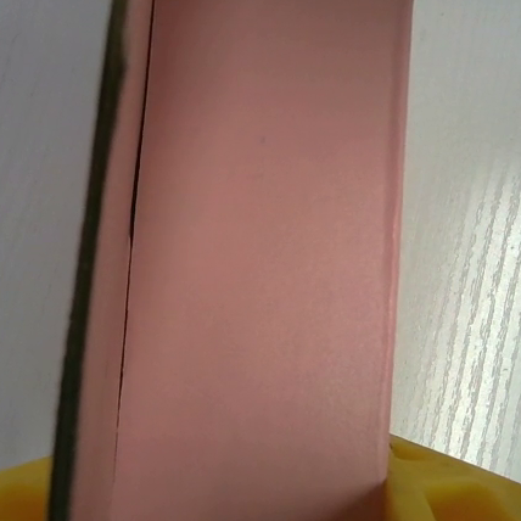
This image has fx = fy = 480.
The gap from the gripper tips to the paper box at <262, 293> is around 1.5 in.
